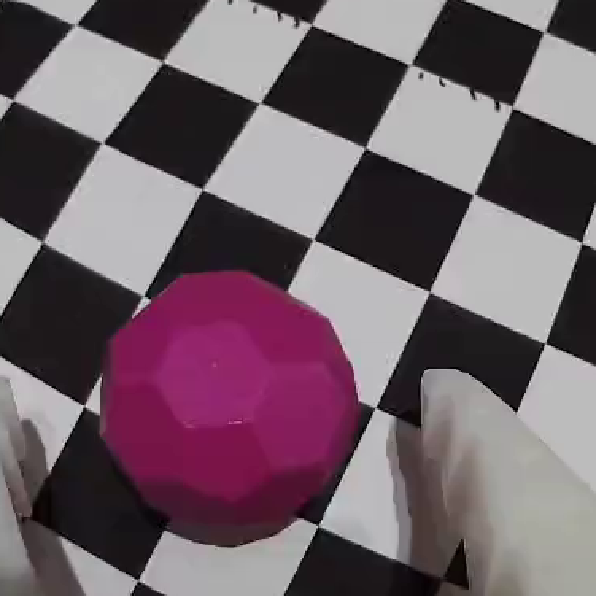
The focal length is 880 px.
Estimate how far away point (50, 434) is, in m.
0.12
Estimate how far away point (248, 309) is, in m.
0.10
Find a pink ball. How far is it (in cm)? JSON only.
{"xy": [232, 404], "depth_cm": 9.7}
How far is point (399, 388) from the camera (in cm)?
13.0
